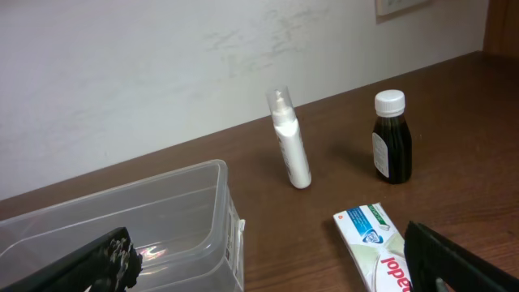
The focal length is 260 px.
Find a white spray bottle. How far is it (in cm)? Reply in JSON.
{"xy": [278, 97], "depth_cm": 33.7}
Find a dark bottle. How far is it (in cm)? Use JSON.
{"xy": [392, 135], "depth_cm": 29.9}
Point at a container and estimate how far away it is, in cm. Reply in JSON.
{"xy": [173, 209], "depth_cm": 33.8}
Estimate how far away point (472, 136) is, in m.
0.359
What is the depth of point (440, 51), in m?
0.609
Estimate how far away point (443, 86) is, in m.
0.503
